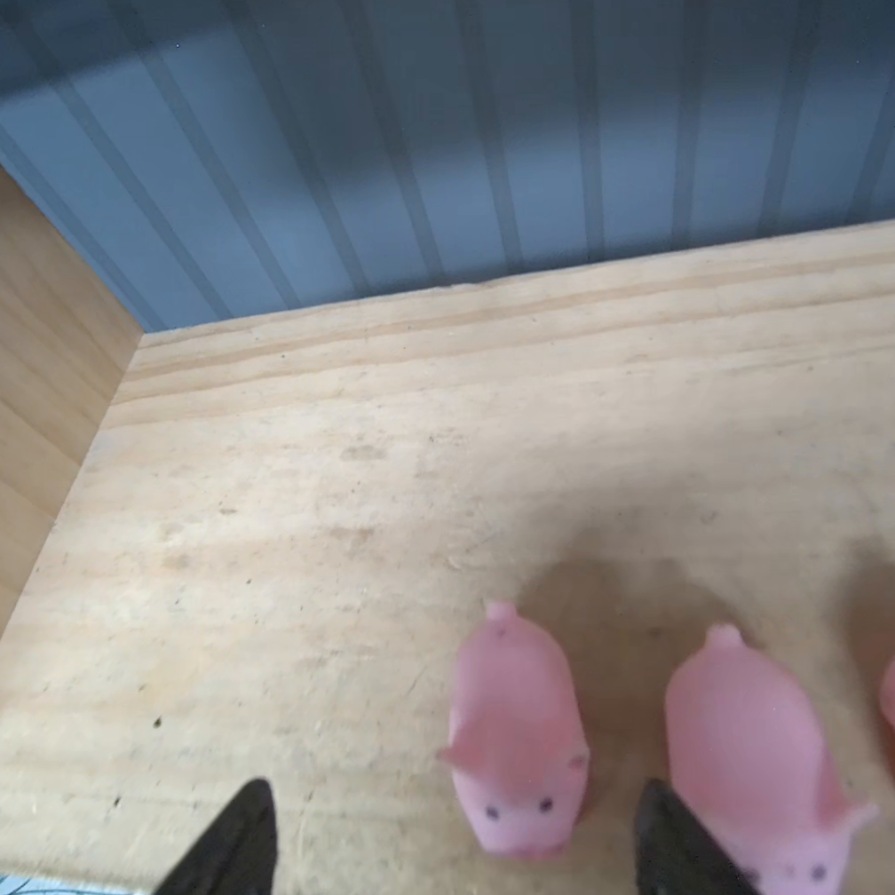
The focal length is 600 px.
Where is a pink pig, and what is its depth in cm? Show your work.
Pixel: (513, 756)
Edge pixels: (450, 719), (586, 744)
Span in pixels = sqrt((586 - 450)**2 + (744 - 719)**2) = 138 px
Actual span ~ 2.9 cm
Depth = focal length * actual span / span in pixels = 600 * 2.9 / 138 = 12.6 cm
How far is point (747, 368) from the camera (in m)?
0.187
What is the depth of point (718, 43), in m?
0.316
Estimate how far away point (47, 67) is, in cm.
32.4
